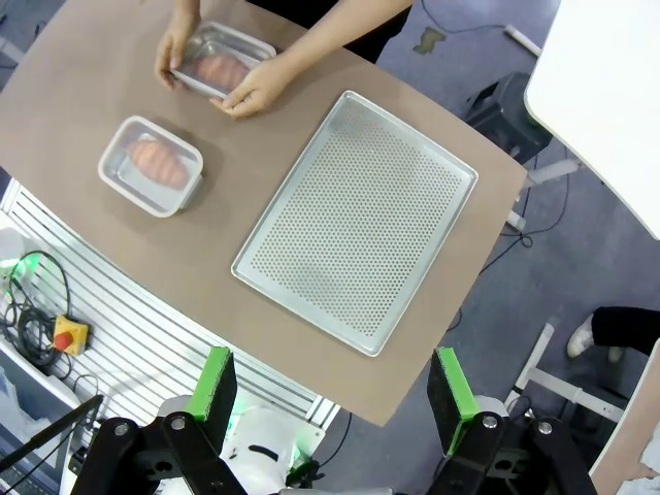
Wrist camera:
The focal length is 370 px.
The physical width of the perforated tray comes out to 30.7 centimeters.
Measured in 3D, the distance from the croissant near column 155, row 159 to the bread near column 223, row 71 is 20.3 centimeters.
